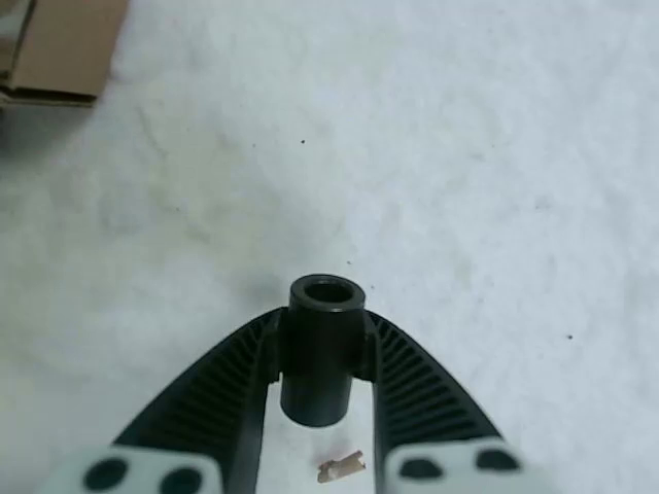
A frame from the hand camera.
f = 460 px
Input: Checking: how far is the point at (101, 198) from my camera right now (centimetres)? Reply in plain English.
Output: In this image, the depth of the point at (101, 198) is roughly 13.6 centimetres.
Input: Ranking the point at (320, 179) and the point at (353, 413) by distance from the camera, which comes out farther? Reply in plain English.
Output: When the point at (320, 179) and the point at (353, 413) are compared by camera distance, the farther is the point at (353, 413).
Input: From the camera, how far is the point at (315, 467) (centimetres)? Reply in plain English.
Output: From where the picture was taken, the point at (315, 467) is about 16.2 centimetres away.
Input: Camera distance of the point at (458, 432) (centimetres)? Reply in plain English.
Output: The depth of the point at (458, 432) is 8.4 centimetres.
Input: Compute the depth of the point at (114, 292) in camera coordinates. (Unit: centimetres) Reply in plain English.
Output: The depth at the point at (114, 292) is 14.5 centimetres.
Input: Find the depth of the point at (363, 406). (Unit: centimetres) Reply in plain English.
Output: The estimated depth of the point at (363, 406) from the camera is 15.4 centimetres.
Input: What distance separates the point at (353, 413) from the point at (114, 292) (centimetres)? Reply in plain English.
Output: The point at (353, 413) and the point at (114, 292) are 8.6 centimetres apart.
